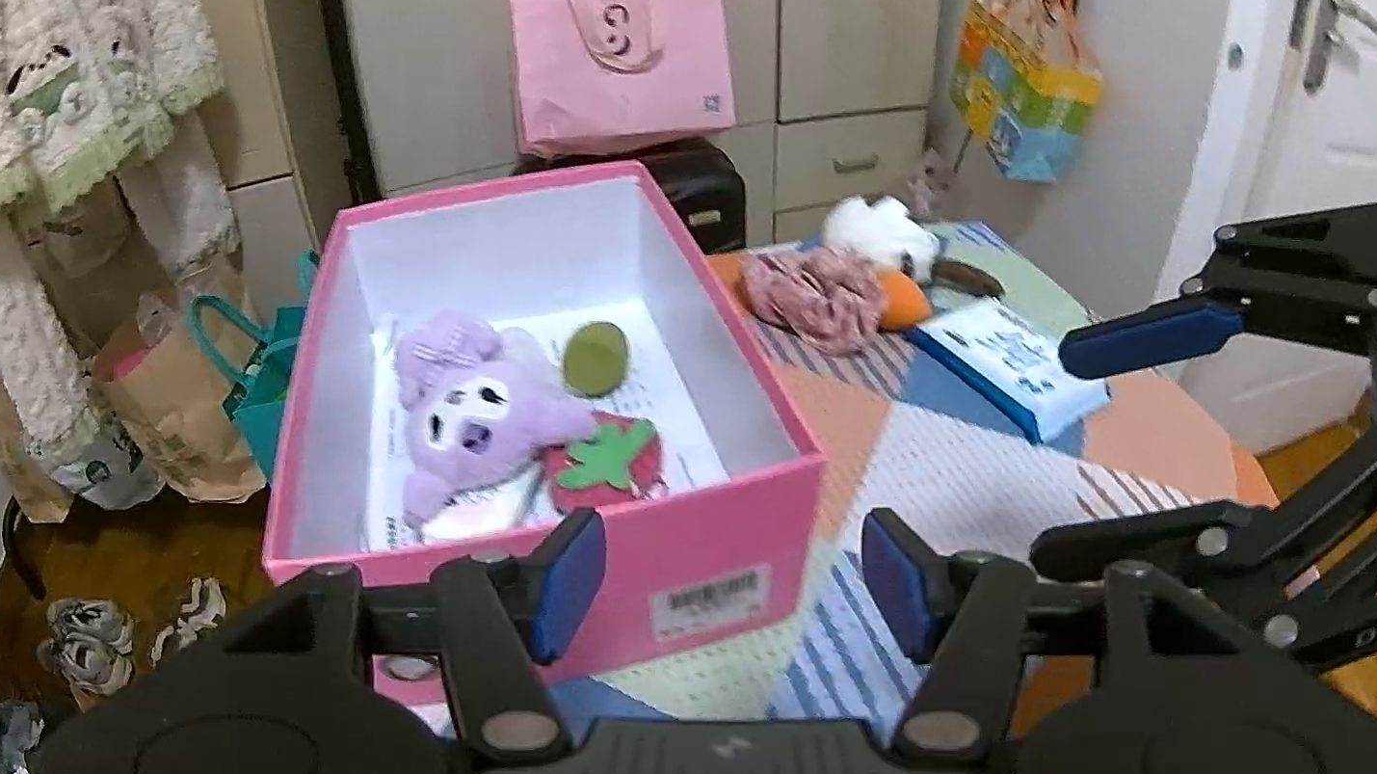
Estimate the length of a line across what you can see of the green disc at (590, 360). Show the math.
True size ≈ 4.2 cm
Edge pixels: (561, 360), (629, 360)
Size in pixels = 629 − 561 = 68 px
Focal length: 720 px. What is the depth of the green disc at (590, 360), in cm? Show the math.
Depth = focal length × true size / size in pixels = 720 × 4.2 / 68 = 44.5 cm
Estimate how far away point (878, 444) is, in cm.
41.6
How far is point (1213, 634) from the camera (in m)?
0.070
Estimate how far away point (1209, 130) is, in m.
0.758
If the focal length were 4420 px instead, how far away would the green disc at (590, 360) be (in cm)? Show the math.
Depth = focal length × true size / size in pixels = 4420 × 4.2 / 68 = 273.0 cm
